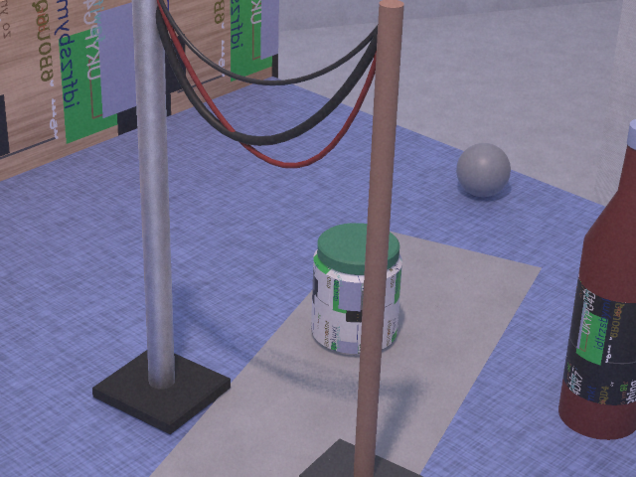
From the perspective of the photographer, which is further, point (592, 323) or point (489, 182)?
point (489, 182)

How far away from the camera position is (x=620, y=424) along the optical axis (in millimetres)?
1186

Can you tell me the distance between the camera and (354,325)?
127.4cm

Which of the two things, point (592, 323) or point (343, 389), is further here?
point (343, 389)

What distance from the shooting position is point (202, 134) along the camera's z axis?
1738 mm

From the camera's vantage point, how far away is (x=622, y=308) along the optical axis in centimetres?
112.2

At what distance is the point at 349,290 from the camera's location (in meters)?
1.255

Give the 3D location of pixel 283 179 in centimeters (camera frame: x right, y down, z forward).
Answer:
(-4.3, -7.5, 163.0)

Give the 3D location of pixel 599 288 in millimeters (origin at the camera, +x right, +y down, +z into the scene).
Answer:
(245, 44, 1123)

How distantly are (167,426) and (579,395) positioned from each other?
1.239ft

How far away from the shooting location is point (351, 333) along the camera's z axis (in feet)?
4.195

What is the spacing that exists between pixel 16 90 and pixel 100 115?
5.74 inches

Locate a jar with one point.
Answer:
[347,288]

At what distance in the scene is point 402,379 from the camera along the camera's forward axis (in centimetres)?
126.6

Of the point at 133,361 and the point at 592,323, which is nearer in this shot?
the point at 592,323

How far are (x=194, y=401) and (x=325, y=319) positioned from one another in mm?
165

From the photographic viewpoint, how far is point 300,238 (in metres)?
1.502

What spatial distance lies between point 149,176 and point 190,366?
0.752 ft
